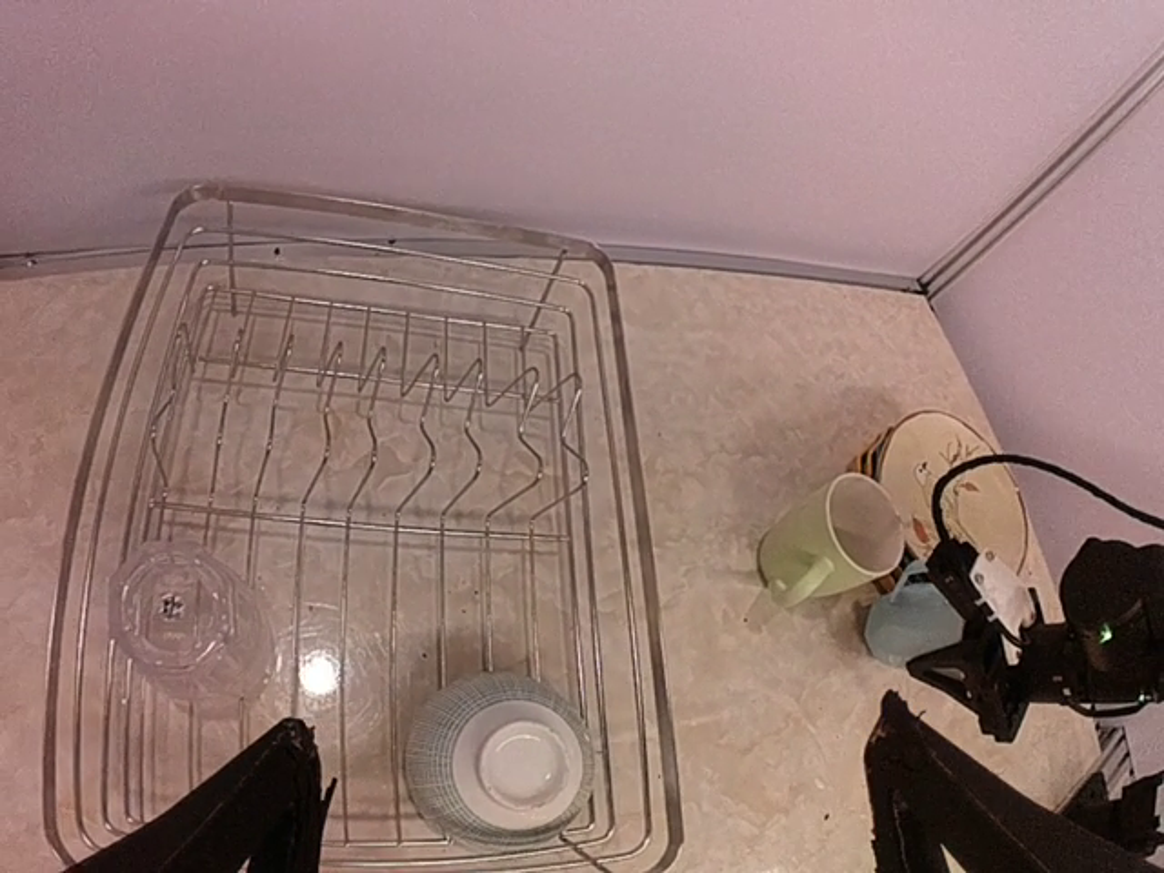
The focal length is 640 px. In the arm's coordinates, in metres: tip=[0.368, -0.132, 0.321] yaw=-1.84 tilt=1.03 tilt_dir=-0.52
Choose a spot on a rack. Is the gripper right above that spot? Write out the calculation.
Rack: pixel (373, 408)
Going straight down, the gripper lands at: (405, 766)
Offset right in the picture: about -0.040 m
Offset up in the picture: about 0.243 m
Picture right, in the arm's axes = (cos(yaw), sin(yaw)) = (cos(-1.84), sin(-1.84)) = (-0.266, -0.964)
Picture up, in the arm's axes = (-sin(yaw), cos(yaw)) = (0.964, -0.266)
Move = offset right * picture right + offset up * picture up = -0.040 * (-0.266, -0.964) + 0.243 * (0.964, -0.266) = (0.245, -0.026) m
Target = tip + move = (0.368, -0.132) + (0.245, -0.026) = (0.613, -0.158) m
Length of the move = sqrt(0.245^2 + (-0.026)^2) = 0.246 m
Lined up (within 0.02 m)? 0.246 >= 0.02, so no
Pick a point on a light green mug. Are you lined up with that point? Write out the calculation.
Light green mug: pixel (826, 526)
Going straight down, the gripper lands at: (405, 766)
Offset right in the picture: about 0.263 m
Offset up in the picture: about 0.152 m
Picture right, in the arm's axes = (cos(yaw), sin(yaw)) = (cos(-1.84), sin(-1.84)) = (-0.266, -0.964)
Picture up, in the arm's axes = (-sin(yaw), cos(yaw)) = (0.964, -0.266)
Move = offset right * picture right + offset up * picture up = 0.263 * (-0.266, -0.964) + 0.152 * (0.964, -0.266) = (0.077, -0.294) m
Target = tip + move = (0.368, -0.132) + (0.077, -0.294) = (0.445, -0.426) m
Length of the move = sqrt(0.077^2 + (-0.294)^2) = 0.304 m
Lined up (within 0.02 m)? 0.304 >= 0.02, so no
